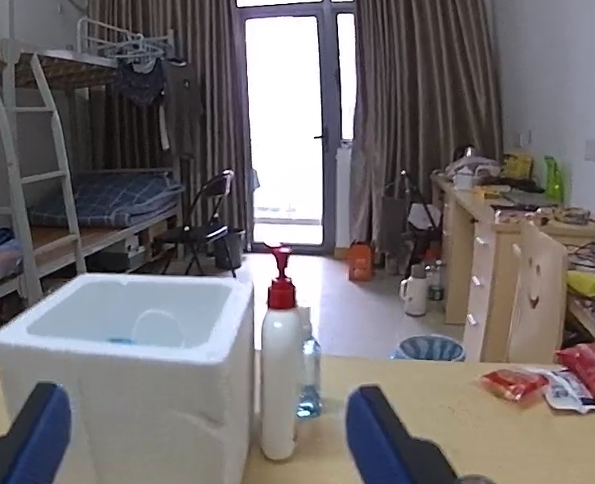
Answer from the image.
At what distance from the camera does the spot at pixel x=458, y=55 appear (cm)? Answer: approx. 336.1 cm
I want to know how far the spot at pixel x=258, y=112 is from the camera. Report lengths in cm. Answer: approx. 385.9 cm
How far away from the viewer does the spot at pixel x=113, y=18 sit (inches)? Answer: approx. 144.4 in
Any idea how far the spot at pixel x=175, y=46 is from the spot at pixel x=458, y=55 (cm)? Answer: approx. 217.5 cm
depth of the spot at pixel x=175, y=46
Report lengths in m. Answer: approx. 3.606 m
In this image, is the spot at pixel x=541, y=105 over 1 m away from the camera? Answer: yes
